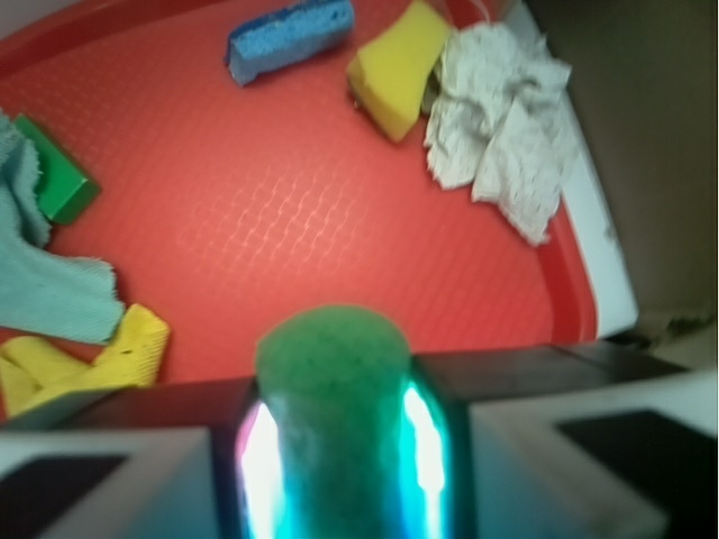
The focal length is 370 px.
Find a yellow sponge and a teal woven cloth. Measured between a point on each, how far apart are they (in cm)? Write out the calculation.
Yellow sponge: at (396, 67), depth ≈ 18.0 cm
Teal woven cloth: at (39, 286), depth ≈ 18.7 cm
Offset across the image ≈ 21.8 cm
Depth offset = 18.7 − 18.0 = 0.7 cm
Straight-line distance = √(offset across the image² + depth offset²) = √(21.8² + 0.7²) = 21.8 cm
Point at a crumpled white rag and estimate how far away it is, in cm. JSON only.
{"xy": [500, 118], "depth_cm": 19.0}
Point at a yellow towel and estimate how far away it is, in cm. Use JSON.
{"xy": [83, 368], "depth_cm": 18.9}
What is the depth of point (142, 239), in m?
0.202
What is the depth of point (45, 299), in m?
0.188
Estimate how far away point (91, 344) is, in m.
0.197
